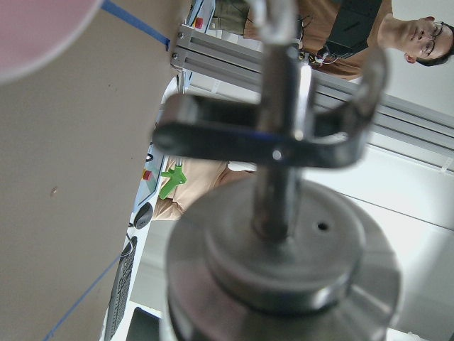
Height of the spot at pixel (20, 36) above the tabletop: 0.0 cm
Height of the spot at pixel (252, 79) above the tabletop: 14.1 cm
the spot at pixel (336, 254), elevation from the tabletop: 20.4 cm
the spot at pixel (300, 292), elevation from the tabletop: 19.3 cm
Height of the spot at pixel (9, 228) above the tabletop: 0.0 cm
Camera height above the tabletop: 15.7 cm
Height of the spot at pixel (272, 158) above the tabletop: 16.8 cm
